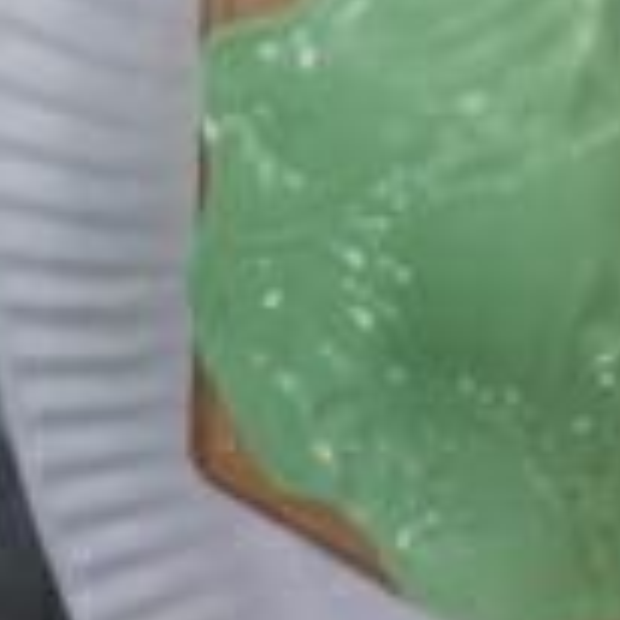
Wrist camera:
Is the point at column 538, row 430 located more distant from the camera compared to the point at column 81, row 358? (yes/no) no
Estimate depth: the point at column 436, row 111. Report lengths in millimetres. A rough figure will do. 86
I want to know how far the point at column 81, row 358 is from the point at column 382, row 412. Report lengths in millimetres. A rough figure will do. 66
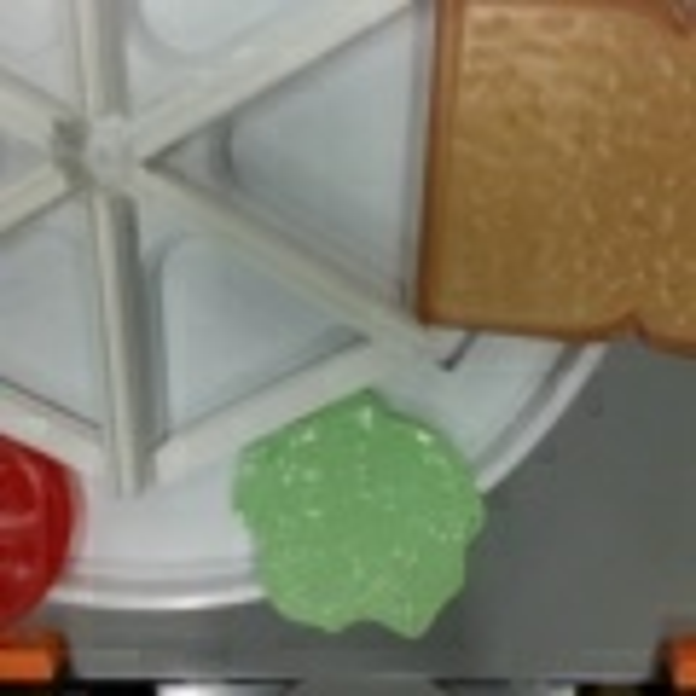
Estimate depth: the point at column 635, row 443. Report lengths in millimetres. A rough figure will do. 353
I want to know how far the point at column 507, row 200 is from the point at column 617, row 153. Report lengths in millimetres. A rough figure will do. 27
